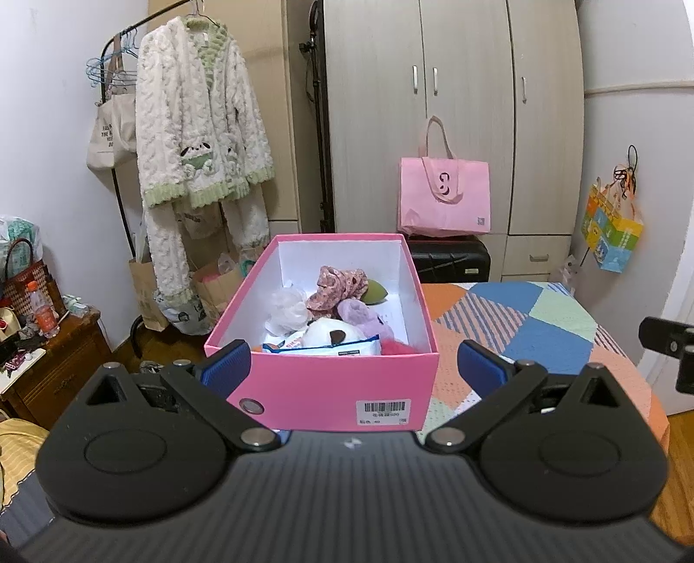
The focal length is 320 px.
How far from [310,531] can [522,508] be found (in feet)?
0.112

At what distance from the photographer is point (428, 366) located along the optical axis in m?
0.252

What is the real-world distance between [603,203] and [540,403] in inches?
43.70

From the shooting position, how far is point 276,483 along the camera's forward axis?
46mm

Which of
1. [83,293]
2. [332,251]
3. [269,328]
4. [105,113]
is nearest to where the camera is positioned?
[269,328]

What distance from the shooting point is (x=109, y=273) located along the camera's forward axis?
3.821 feet

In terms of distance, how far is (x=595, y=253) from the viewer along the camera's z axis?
87.1cm

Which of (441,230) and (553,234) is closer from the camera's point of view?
(441,230)

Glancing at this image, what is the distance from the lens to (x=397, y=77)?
0.990m

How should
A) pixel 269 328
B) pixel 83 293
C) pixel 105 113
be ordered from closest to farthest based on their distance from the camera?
1. pixel 269 328
2. pixel 105 113
3. pixel 83 293

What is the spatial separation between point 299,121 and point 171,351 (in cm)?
122.2

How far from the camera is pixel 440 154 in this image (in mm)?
1097

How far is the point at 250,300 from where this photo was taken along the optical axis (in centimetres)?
38.7

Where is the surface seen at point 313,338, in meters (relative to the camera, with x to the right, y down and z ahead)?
(-0.040, 0.077, 0.341)

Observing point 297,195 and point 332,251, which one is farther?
point 297,195

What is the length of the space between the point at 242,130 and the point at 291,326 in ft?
3.010

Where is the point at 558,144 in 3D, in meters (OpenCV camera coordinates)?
(0.830, -0.489, 1.029)

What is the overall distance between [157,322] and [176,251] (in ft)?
2.009

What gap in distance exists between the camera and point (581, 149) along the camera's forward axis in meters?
1.022

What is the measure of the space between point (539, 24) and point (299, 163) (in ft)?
3.854

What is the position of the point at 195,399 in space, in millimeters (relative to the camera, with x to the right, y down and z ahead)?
(-40, 34, 72)

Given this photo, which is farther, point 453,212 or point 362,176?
point 362,176

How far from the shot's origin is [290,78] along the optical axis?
3.669ft
